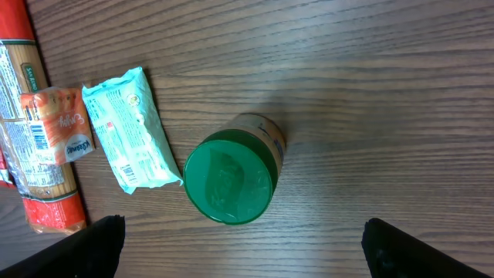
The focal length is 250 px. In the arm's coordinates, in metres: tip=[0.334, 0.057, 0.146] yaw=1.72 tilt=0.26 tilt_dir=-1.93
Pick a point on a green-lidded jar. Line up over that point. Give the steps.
Green-lidded jar: at (232, 169)
Where the gripper would land: (272, 152)
Offset right in the image ≈ -0.025 m
Offset up in the image ≈ -0.009 m
Image right, in the arm's axes = (cos(yaw), sin(yaw)) = (cos(1.72), sin(1.72)) = (-0.149, 0.989)
Image up, in the arm's axes = (-sin(yaw), cos(yaw)) = (-0.989, -0.149)
Move = offset right × image right + offset up × image up = -0.025 × (-0.149, 0.989) + (-0.009) × (-0.989, -0.149) = (0.013, -0.023) m
Target = tip + move = (0.334, 0.057) + (0.013, -0.023) = (0.347, 0.034) m
Length of the move = √(0.013² + (-0.023)²) = 0.026 m
Lined up to begin with (within 0.02 m)? 0.026 ≥ 0.02, so no
